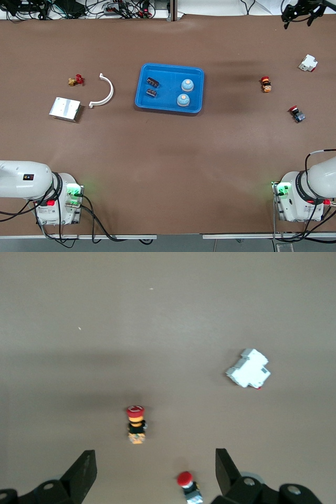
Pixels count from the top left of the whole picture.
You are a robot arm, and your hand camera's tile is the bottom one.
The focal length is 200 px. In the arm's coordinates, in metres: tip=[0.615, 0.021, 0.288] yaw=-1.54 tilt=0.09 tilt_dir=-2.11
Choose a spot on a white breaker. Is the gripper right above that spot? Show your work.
White breaker: at (248, 368)
Spot straight below the gripper: (152, 384)
Offset right in the picture ≈ 0.204 m
Offset up in the picture ≈ 0.034 m
Picture right, in the arm's axes = (cos(yaw), sin(yaw)) = (cos(-1.54), sin(-1.54)) = (0.031, -1.000)
Picture up, in the arm's axes = (-sin(yaw), cos(yaw)) = (1.000, 0.031)
Move = offset right × picture right + offset up × picture up = 0.204 × (0.031, -1.000) + 0.034 × (1.000, 0.031) = (0.040, -0.203) m
Target = tip + move = (0.615, 0.021) + (0.040, -0.203) = (0.655, -0.182) m
Distance to move = √(0.040² + (-0.203)²) = 0.207 m
Lined up (within 0.02 m)? 0.207 ≥ 0.02, so no
